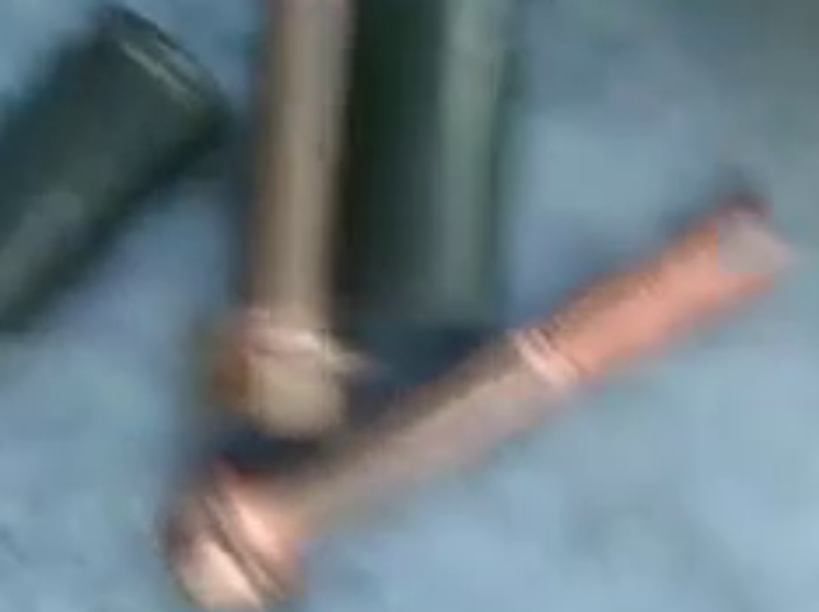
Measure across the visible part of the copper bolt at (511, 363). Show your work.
True size ≈ 7.7 cm
Endpoints: (177, 579), (757, 206)
Size in the image = √((757 - 177)² + (579 - 206)²) = 690 px
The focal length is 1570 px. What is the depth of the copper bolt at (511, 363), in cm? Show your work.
Depth = focal length × true size / size in the image = 1570 × 7.7 / 690 = 17.5 cm
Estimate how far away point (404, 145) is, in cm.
16.1
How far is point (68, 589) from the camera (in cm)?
18.6
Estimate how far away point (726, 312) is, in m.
0.177
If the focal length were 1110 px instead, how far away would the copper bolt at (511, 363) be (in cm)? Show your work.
Depth = focal length × true size / size in the image = 1110 × 7.7 / 690 = 12.4 cm
